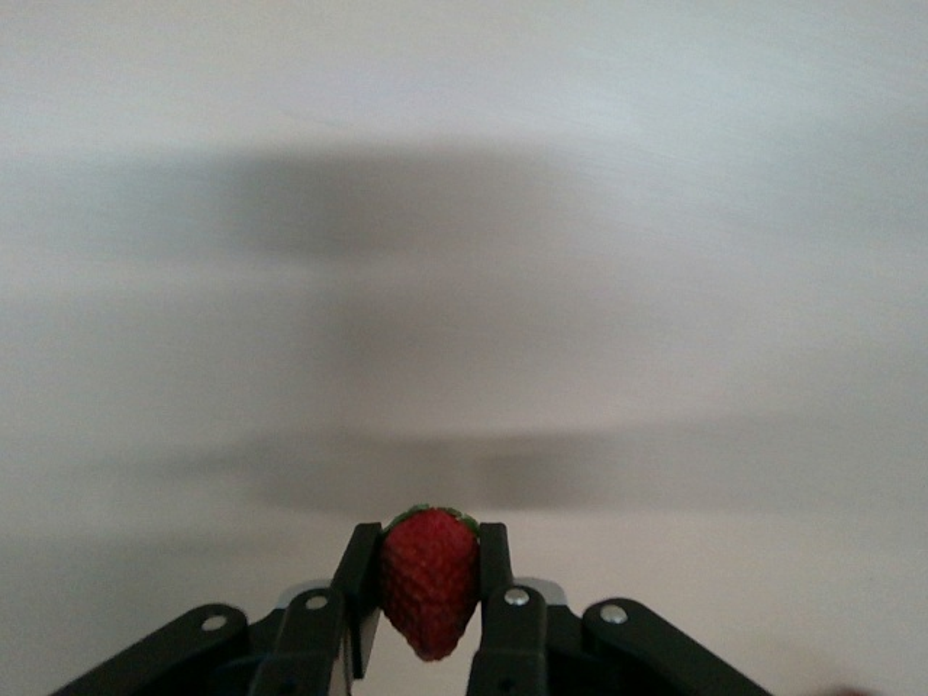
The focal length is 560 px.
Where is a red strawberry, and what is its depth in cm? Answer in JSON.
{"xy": [429, 550], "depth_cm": 13.6}
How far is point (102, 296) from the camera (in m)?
0.187
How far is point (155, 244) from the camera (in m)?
0.180
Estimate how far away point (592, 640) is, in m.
0.106
